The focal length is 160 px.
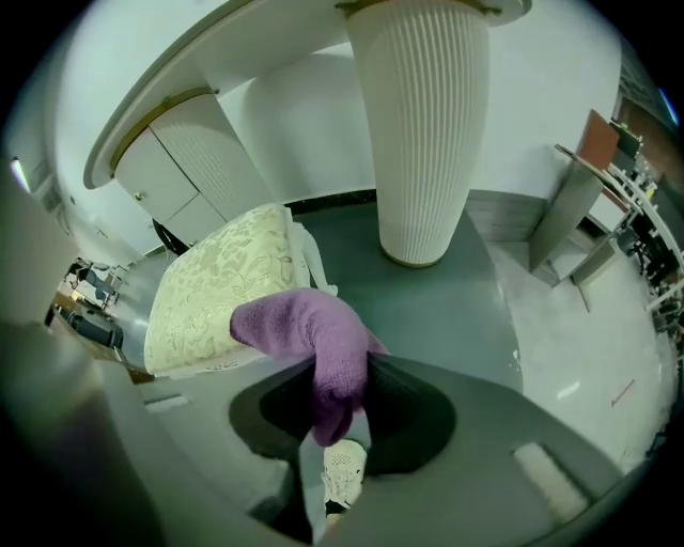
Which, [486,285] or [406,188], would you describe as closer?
[406,188]

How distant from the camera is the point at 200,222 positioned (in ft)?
1.214

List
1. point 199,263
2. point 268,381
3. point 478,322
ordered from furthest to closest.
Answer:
point 478,322 > point 199,263 > point 268,381

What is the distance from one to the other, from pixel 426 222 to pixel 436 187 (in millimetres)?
110

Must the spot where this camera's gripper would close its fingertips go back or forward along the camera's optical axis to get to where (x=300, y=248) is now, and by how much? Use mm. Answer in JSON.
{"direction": "forward", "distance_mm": 112}

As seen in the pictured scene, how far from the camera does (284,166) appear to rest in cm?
69.3

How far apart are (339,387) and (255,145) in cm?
93.4

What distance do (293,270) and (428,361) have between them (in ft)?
1.603

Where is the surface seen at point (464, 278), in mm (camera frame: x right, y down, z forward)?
(461, 21, 519)

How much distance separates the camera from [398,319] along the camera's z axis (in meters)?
0.513

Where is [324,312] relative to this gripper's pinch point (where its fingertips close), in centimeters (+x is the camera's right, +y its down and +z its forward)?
(-0.5, -2.6, 0.2)

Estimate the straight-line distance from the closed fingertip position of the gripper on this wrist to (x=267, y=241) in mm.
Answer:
158

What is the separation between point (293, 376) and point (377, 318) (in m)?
0.496

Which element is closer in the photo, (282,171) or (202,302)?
(202,302)

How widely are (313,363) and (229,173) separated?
1.761 ft

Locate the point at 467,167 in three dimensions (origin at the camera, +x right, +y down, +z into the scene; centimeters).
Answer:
(27.4, -23.0, 26.0)

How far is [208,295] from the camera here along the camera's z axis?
6.67 inches

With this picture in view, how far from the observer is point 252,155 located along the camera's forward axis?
63.3 cm

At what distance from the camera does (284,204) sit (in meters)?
0.892

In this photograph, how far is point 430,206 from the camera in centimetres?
35.9

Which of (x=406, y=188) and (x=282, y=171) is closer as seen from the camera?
(x=406, y=188)

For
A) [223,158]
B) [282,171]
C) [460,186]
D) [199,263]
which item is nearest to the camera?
[199,263]

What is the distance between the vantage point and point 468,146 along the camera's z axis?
22.1cm

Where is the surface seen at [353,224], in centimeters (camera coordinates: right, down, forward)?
(5.9, -23.9, 78.3)

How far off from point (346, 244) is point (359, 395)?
68.1 cm

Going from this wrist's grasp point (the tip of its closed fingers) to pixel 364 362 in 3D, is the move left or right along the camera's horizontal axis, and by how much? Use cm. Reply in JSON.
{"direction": "right", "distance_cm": 2.2}

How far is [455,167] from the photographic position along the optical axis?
260 mm
